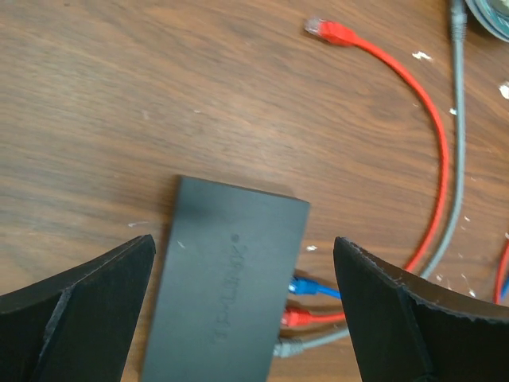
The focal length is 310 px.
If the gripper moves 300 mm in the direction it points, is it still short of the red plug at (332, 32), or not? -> no
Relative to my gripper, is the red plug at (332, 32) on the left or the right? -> right
